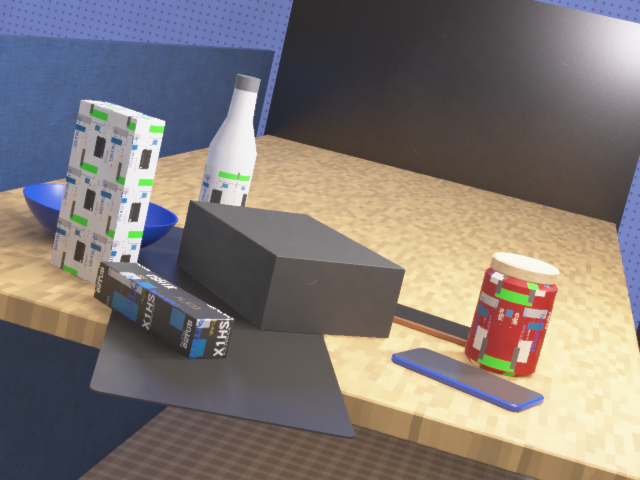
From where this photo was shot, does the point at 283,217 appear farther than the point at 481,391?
Yes

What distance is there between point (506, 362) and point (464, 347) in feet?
0.310

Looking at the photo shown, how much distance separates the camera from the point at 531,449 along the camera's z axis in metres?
1.067

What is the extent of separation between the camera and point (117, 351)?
41.66 inches

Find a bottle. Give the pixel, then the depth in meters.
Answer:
(233, 149), 1.465 meters

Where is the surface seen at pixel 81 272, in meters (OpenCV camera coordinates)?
(-0.255, 0.035, 1.265)

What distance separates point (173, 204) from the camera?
1792 millimetres

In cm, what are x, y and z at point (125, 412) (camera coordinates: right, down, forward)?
(-41.4, 36.7, 251.7)

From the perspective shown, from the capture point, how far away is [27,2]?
4.478 m

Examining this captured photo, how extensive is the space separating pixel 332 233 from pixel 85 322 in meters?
0.362

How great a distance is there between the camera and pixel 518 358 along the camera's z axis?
126.9 cm

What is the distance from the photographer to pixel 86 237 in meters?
1.259

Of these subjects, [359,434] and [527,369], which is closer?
[527,369]

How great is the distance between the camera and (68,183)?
1.274 m

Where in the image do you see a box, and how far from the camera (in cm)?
(289,271), 122.3 cm

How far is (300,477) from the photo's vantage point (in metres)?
2.594

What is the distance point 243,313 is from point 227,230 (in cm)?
10.4

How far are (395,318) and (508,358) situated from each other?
0.560ft
